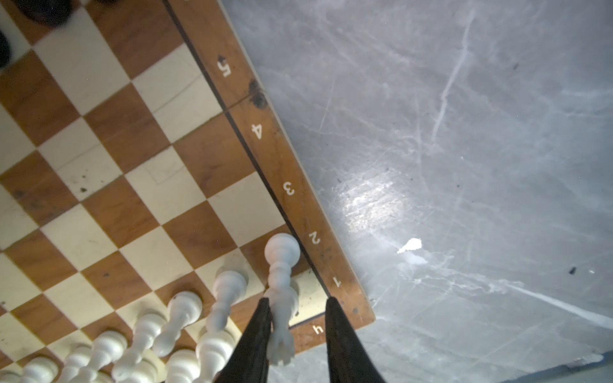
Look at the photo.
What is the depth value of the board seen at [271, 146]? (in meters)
0.088 m

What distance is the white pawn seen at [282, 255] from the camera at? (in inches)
3.6 in

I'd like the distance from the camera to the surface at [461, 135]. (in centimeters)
10.1 cm

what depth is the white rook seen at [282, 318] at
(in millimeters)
87 mm

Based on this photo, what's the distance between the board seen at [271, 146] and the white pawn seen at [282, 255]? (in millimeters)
43 mm

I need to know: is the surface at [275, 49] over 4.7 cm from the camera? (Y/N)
Y

